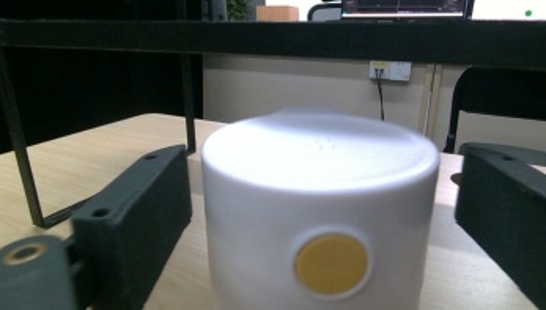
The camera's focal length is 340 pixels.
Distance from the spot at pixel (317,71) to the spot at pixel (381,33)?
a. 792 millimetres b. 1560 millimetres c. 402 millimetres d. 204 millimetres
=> b
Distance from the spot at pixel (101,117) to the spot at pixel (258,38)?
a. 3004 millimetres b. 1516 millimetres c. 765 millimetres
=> b
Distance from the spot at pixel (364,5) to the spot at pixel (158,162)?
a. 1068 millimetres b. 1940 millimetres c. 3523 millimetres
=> b
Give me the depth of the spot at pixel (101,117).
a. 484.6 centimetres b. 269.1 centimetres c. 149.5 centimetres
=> c
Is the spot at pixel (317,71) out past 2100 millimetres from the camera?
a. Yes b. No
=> b
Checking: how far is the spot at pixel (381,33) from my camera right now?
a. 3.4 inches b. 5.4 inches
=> b
